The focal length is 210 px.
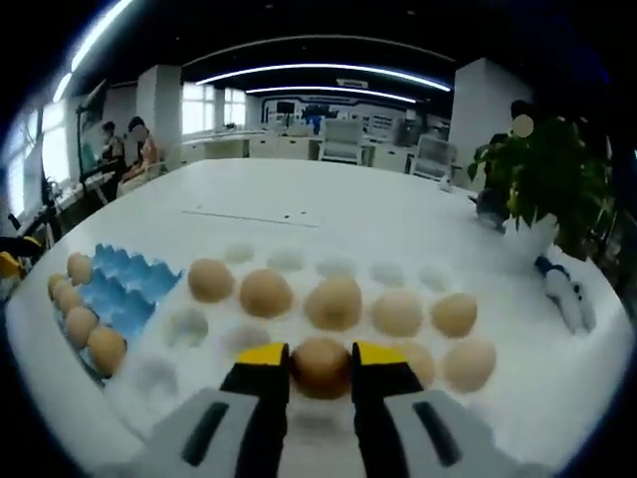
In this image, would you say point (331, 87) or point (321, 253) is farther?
point (331, 87)

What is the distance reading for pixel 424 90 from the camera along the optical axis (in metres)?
3.987

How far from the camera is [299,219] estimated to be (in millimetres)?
352

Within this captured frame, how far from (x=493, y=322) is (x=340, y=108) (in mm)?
6632

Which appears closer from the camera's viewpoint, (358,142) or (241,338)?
(241,338)

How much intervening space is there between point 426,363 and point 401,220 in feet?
1.055

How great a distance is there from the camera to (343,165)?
801mm

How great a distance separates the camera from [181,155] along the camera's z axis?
254.4 centimetres

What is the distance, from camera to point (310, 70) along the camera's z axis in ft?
13.497

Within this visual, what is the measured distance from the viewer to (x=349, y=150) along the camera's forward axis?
2.177 meters

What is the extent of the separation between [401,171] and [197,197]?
2285 mm

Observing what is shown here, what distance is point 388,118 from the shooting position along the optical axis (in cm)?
515.8

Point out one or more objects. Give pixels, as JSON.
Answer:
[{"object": "blue egg tray", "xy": [119, 289]}, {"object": "white tray", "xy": [299, 262]}, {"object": "potted plant", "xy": [542, 185]}]

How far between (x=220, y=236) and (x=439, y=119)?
21.027 ft

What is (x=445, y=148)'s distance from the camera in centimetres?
201.8

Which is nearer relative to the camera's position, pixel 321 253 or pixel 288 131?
pixel 321 253

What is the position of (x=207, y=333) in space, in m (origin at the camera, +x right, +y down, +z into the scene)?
(-0.082, 0.062, 0.124)

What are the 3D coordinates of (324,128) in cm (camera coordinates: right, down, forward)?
(3.8, -132.2, 208.9)
